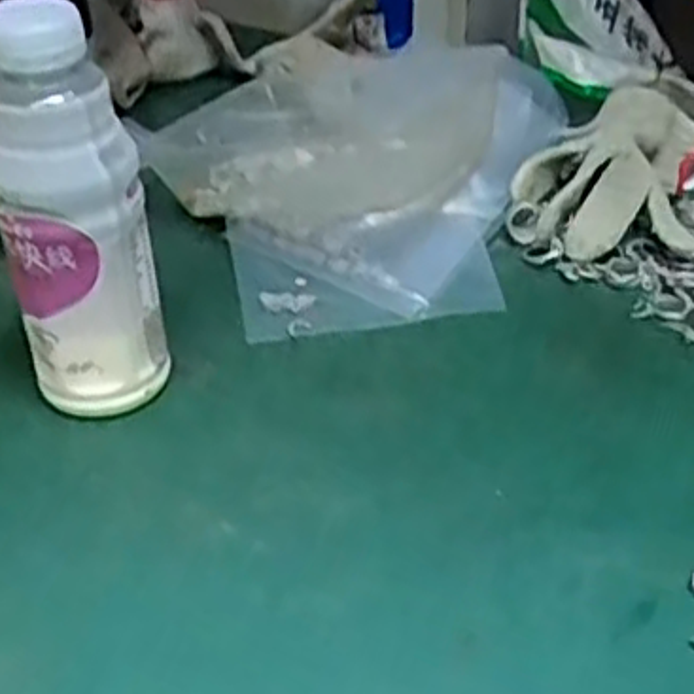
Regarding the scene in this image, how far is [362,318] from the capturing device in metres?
0.612

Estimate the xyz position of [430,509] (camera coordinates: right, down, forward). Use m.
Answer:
(0.038, 0.075, 0.485)

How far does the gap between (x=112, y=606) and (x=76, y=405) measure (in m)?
0.126

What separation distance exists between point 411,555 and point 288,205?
271 mm

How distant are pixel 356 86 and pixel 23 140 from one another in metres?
0.362

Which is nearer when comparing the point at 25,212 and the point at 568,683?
the point at 568,683

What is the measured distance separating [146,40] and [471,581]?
1.828 ft

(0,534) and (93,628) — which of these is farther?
(0,534)

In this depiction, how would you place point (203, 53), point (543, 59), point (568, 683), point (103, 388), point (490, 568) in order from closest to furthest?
point (568, 683), point (490, 568), point (103, 388), point (203, 53), point (543, 59)

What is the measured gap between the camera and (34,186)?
0.461 m

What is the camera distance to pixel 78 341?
513 millimetres

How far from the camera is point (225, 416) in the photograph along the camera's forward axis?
1.797 ft

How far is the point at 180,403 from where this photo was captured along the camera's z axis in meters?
0.555

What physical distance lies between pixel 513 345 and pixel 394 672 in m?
0.228

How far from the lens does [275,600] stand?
0.444m

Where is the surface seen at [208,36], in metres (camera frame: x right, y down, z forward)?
(-0.110, -0.248, 0.865)

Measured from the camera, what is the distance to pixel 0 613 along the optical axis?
44.0cm

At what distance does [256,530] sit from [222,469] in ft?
0.158

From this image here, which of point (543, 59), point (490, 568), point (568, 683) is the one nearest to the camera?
point (568, 683)

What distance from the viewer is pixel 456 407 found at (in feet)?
1.809

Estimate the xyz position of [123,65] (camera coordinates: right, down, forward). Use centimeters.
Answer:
(-17.3, -21.8, 84.3)

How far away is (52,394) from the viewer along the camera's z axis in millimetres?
536

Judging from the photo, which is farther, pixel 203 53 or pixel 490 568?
pixel 203 53
